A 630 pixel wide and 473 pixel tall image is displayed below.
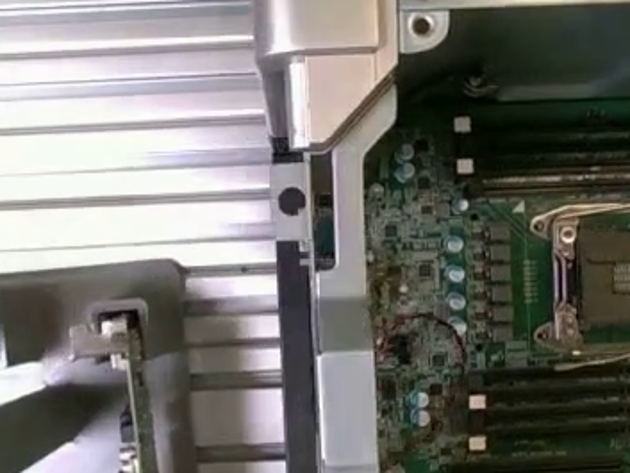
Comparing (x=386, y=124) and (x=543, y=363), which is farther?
(x=543, y=363)

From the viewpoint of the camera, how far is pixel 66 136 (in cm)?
37.7

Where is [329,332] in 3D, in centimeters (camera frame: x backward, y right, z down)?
(-21.1, 0.4, 2.9)

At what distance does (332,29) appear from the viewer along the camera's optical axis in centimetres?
21.6

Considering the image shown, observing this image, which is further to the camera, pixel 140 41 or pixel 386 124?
pixel 140 41

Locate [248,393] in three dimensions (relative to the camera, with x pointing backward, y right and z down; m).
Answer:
(-0.367, -0.035, 0.084)

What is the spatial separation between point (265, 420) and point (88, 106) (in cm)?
19.1

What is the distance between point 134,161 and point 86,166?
0.085ft

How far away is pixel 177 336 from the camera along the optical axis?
1.209 ft

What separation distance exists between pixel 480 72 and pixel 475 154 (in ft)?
0.15

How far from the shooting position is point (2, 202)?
37.4cm

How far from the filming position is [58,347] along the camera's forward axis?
360 mm

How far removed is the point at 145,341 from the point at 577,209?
230 millimetres

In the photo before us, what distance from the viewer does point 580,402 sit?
1.157 feet

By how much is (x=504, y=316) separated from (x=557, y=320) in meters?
0.03

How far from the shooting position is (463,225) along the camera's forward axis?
0.36 m

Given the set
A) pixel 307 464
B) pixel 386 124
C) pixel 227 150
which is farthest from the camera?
pixel 227 150

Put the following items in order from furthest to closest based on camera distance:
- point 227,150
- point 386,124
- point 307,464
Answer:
point 227,150 → point 307,464 → point 386,124

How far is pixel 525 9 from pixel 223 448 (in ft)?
0.84

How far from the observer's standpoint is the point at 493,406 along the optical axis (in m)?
0.35

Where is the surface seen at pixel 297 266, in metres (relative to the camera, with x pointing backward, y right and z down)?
(-0.357, -0.009, 0.016)

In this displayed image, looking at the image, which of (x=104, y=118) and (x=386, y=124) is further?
(x=104, y=118)

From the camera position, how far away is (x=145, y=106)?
0.38 metres
